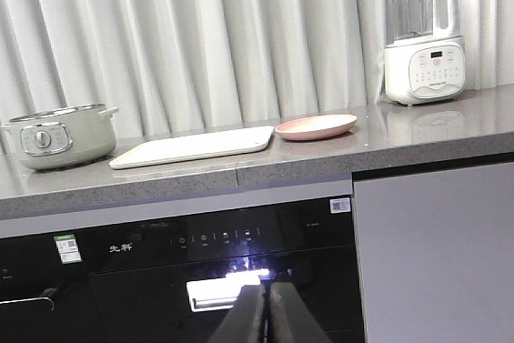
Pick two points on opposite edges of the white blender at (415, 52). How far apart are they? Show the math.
True size ≈ 20.9 cm
Edges: (384, 52), (463, 52)
Apparent size = 463 − 384 = 79 px
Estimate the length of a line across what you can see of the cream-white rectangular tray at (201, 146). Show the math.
True size ≈ 38.6 cm
Edges: (118, 157), (270, 137)
Apparent size = √((270 − 118)² + (157 − 137)²) = 153 px
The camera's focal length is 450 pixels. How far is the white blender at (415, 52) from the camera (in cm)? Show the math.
Depth = focal length × true size / apparent size = 450 × 20.9 / 79 = 119.1 cm
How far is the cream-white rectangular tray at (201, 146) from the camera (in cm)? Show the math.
Depth = focal length × true size / apparent size = 450 × 38.6 / 153 = 113.5 cm
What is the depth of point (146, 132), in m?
1.562
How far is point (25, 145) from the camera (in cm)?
110.2
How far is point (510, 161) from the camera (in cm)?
86.7
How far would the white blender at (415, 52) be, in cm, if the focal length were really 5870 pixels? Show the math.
Depth = focal length × true size / apparent size = 5870 × 20.9 / 79 = 1552.9 cm
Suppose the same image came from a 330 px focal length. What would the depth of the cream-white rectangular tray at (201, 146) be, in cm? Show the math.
Depth = focal length × true size / apparent size = 330 × 38.6 / 153 = 83.3 cm
